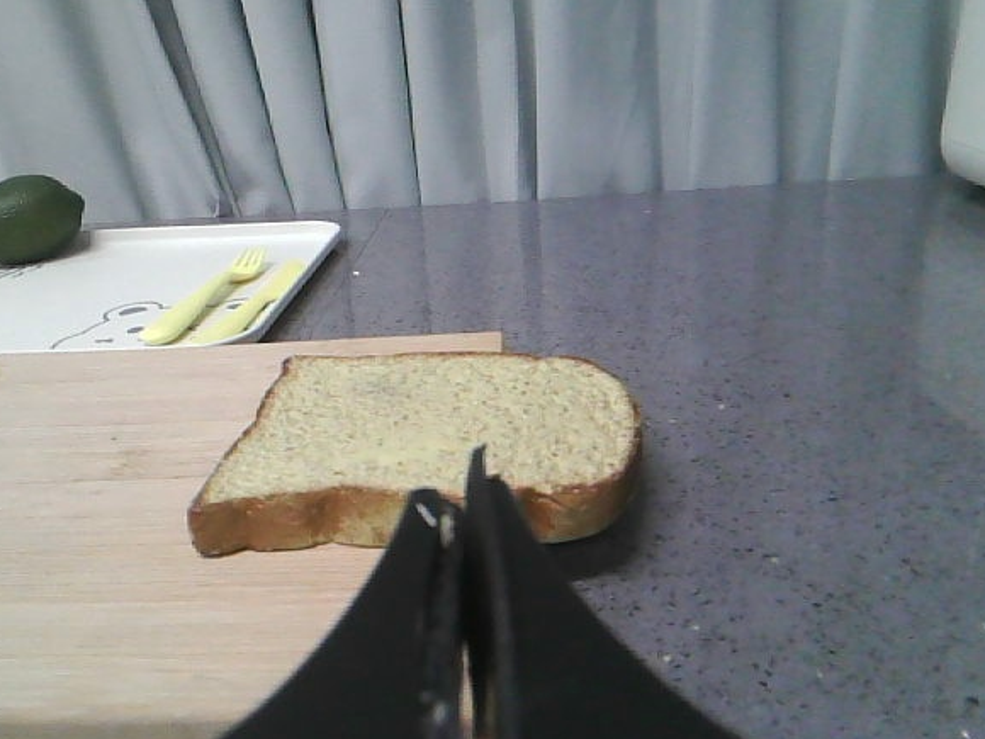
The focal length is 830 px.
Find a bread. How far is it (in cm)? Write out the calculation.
Location: (435, 437)
Opposite edges: (223, 457), (641, 440)
Size in pixels = √((641 − 223)² + (457 − 440)²) = 418 px
Real size ≈ 14.1 cm
Distance from the camera = focal length × real size ÷ size in pixels = 830 × 14.1 ÷ 418 = 28.0 cm
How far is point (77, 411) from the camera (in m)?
0.37
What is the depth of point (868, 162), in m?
0.72
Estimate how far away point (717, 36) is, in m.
0.67
